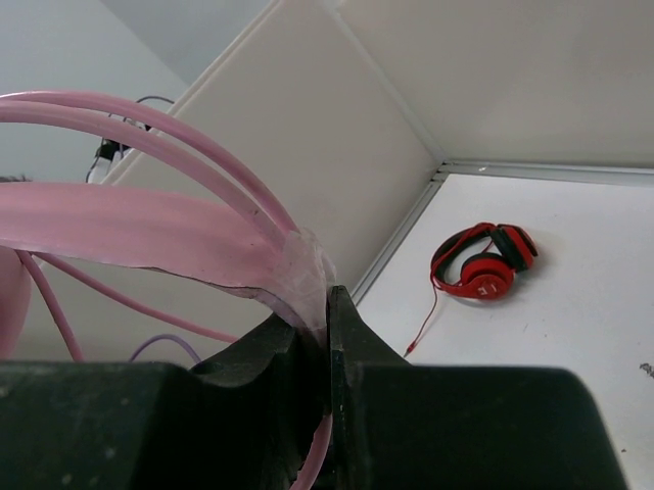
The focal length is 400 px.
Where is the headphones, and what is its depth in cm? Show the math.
Position in the image: (486, 273)
Edges: (449, 293), (515, 227)
Span in the image = √((515 − 449)² + (293 − 227)²) = 93 px
True span ≈ 16.6 cm
Distance = focal length × true span / span in the image = 400 × 16.6 / 93 = 71.4 cm
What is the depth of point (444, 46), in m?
0.752
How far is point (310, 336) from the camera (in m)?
0.104
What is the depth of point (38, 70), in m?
1.409
